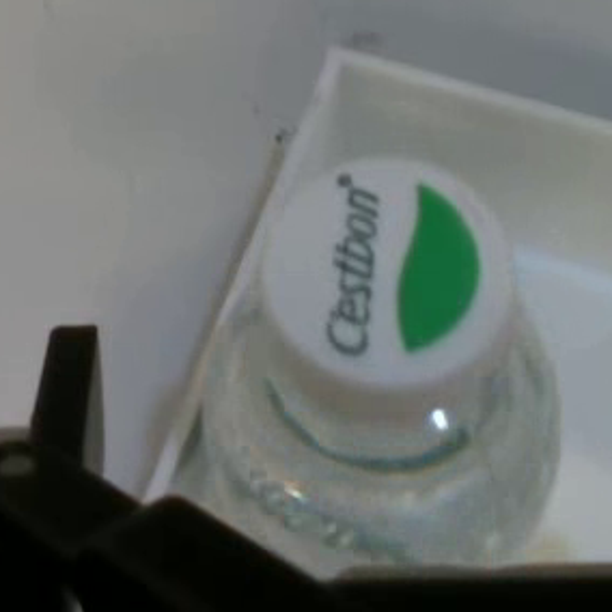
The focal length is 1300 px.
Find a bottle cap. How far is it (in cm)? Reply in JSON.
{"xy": [388, 281], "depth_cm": 16.3}
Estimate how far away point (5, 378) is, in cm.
37.0
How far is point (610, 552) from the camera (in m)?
0.321
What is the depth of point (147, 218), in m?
0.385
